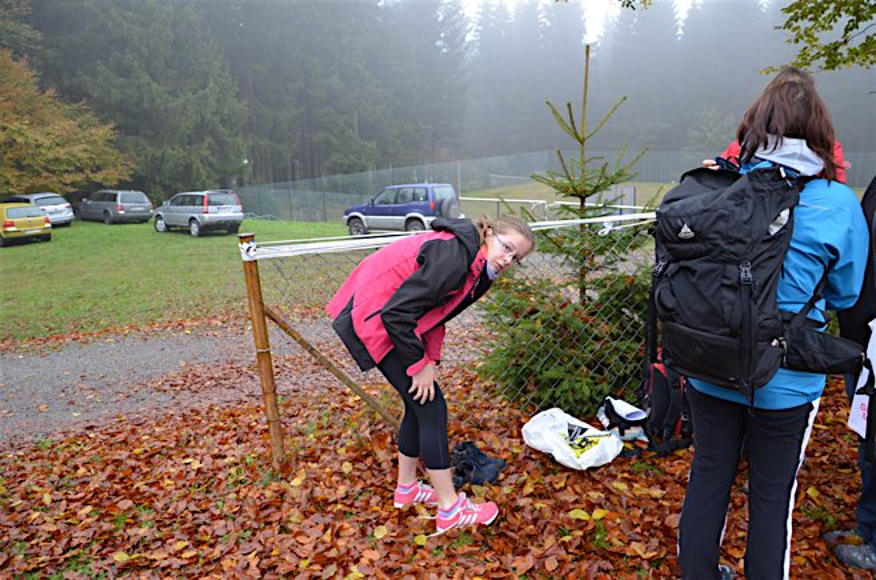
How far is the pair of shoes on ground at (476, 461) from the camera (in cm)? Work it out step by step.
Edge pixels: (452, 464), (506, 464)
Physical size across the line of sight ≈ 28.6 cm
Size in the image = 506 - 452 = 54 px
Focal length ≈ 580 px
Depth = focal length × physical size / size in the image = 580 × 28.6 / 54 = 307.2 cm
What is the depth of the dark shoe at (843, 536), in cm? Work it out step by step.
Edge pixels: (822, 538), (861, 537)
Physical size across the line of sight ≈ 16.5 cm
Size in the image = √((861 - 822)² + (538 - 537)²) = 39 px
Depth = focal length × physical size / size in the image = 580 × 16.5 / 39 = 245.4 cm
